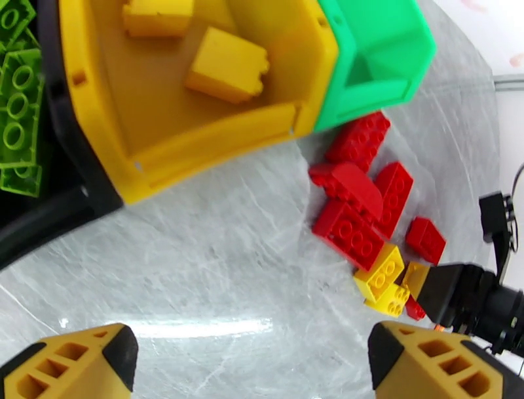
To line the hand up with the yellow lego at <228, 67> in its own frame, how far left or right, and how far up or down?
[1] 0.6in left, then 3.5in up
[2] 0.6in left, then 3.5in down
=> [1]
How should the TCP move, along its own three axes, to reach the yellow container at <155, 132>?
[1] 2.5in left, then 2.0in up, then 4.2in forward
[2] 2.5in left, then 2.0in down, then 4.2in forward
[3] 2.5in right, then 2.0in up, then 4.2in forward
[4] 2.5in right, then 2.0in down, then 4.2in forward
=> [1]
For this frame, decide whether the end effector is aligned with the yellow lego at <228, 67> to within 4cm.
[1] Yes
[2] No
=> [2]
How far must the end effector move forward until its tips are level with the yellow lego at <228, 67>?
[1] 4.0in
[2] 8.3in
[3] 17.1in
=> [1]
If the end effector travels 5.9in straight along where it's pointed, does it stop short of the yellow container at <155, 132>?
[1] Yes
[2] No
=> [2]
